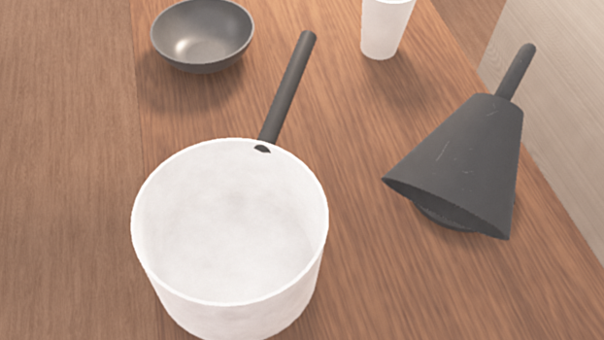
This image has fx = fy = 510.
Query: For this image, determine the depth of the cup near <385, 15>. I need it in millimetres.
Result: 761 mm
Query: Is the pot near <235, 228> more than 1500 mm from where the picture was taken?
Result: no
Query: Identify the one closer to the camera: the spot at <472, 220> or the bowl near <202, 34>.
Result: the spot at <472, 220>
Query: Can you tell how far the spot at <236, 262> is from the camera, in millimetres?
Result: 603 mm
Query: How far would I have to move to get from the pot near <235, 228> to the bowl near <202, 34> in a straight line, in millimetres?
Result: 380 mm
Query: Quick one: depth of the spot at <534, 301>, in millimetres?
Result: 598 mm
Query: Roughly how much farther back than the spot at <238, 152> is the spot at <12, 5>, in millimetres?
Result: 1579 mm
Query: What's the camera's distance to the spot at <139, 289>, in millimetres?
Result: 1401 mm
